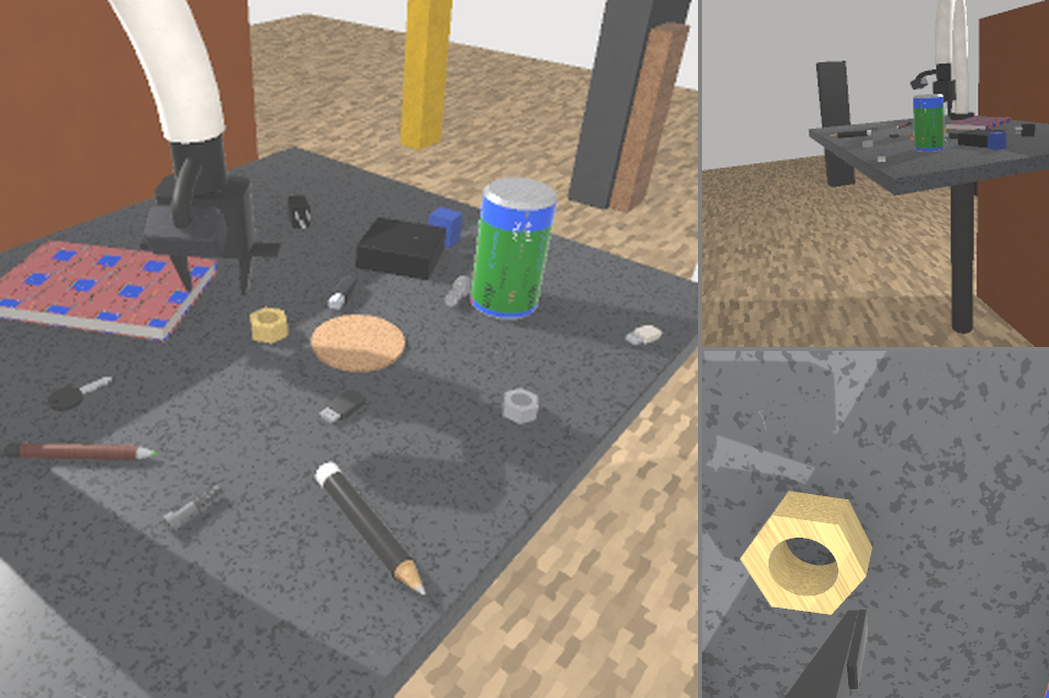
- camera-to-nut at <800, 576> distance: 0.149 m.
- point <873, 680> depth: 0.179 m.
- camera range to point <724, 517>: 0.151 m.
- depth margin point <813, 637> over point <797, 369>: 0.045 m.
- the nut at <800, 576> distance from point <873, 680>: 0.058 m.
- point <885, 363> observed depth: 0.123 m.
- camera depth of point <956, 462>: 0.134 m.
